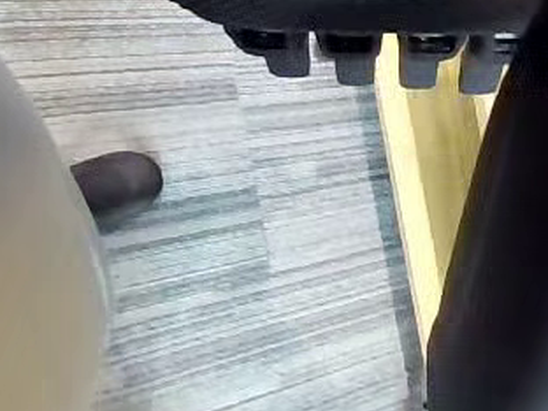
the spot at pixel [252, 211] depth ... 0.591 meters
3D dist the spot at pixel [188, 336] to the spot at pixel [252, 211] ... 0.139 meters
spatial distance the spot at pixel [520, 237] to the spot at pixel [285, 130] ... 0.556 meters
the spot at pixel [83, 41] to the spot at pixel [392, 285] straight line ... 0.418 meters
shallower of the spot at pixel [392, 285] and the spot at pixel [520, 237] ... the spot at pixel [520, 237]
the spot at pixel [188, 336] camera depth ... 0.584 meters
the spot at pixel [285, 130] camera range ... 0.593 meters
